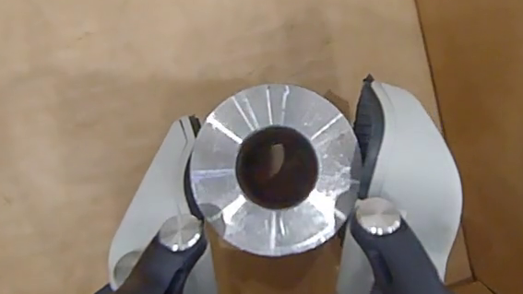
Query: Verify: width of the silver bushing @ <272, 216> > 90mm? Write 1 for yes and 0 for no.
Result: 0
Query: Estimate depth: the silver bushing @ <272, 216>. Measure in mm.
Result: 100mm
